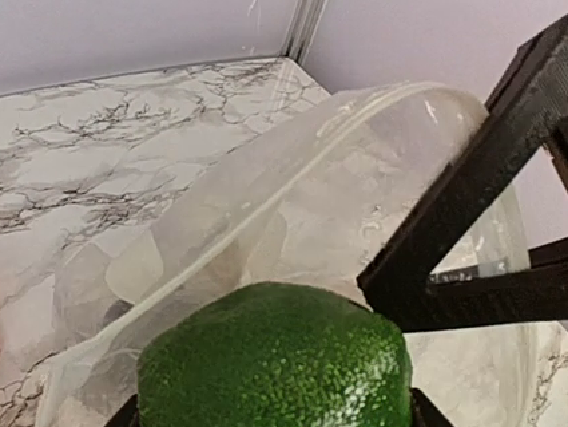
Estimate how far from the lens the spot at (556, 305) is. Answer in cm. I'd estimate 8.6 cm.
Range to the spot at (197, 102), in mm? Maybe 581 mm.
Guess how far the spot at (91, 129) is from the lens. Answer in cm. It's 48.8 cm away.
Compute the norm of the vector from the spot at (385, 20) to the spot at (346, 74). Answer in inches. Looks like 4.7 in.
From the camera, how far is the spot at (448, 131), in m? Roughly 0.093 m from the viewpoint.
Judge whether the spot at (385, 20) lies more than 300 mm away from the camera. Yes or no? yes
